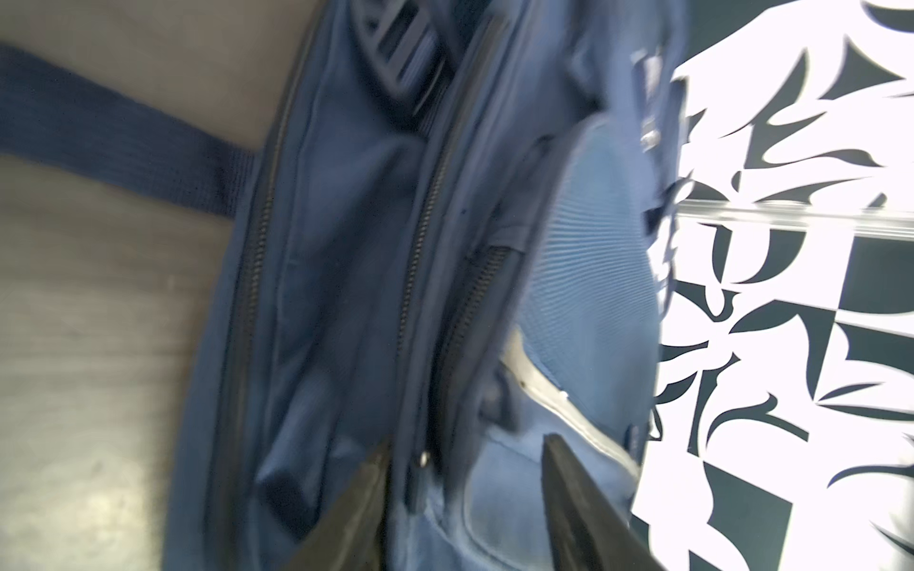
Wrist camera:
Input: Is a leftward sweep from the image centre the one that risks meeting the blue fabric at (87, 147)?
Output: Yes.
Input: If air were blown at the blue fabric at (87, 147) from the photo's middle outward, which way would the blue fabric at (87, 147) be pushed, left or right?
Output: Left.
